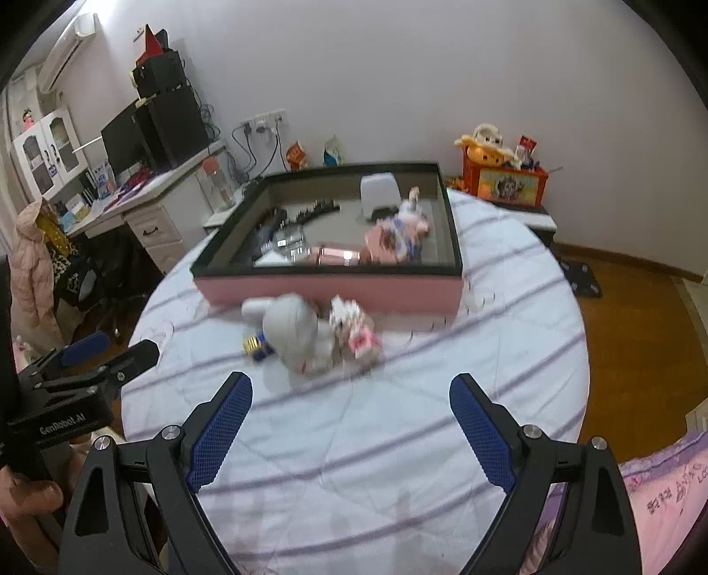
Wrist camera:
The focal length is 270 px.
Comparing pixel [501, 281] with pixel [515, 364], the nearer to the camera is pixel [515, 364].
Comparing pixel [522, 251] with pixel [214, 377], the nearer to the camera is pixel [214, 377].
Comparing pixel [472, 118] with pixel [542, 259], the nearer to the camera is pixel [542, 259].
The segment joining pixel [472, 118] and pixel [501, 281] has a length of 1.021 metres.
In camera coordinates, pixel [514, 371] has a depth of 0.191 metres.
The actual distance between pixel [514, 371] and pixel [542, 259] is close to 0.162 metres.
